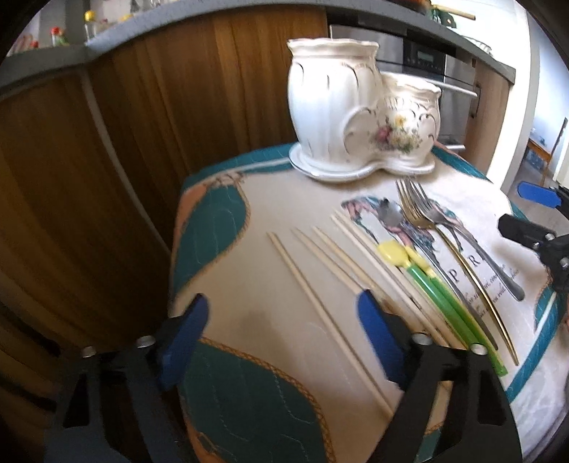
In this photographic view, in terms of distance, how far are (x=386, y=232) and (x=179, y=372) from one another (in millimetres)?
184

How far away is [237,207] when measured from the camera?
21.7 centimetres

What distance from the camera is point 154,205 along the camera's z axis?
452 mm

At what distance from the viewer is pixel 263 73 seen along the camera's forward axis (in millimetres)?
340

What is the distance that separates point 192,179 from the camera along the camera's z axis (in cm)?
27.8

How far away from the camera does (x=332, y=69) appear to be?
141 mm

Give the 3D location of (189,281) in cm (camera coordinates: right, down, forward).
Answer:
(-7.5, 3.9, 16.2)

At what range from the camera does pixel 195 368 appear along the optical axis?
0.113 meters

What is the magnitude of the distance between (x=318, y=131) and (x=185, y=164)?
33.5 cm

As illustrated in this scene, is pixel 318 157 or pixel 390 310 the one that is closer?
pixel 390 310

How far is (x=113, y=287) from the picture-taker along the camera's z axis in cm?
26.6

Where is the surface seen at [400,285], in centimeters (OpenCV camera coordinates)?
(8.6, 4.0, 14.6)

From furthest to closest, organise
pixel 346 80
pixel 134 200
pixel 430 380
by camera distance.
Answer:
pixel 134 200 > pixel 346 80 > pixel 430 380

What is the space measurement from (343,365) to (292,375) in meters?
0.031

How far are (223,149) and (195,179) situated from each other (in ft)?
0.595

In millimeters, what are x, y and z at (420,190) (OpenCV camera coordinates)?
(158, -49, 220)

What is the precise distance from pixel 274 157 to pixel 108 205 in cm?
30.4

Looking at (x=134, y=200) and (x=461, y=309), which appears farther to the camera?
(x=134, y=200)

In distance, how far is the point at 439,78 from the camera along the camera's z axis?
0.408 meters

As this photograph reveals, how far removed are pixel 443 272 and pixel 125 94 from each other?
524mm

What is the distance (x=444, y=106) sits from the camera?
1.566ft

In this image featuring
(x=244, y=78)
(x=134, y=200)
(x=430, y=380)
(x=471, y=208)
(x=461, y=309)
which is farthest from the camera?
(x=134, y=200)

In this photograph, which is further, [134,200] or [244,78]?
[134,200]
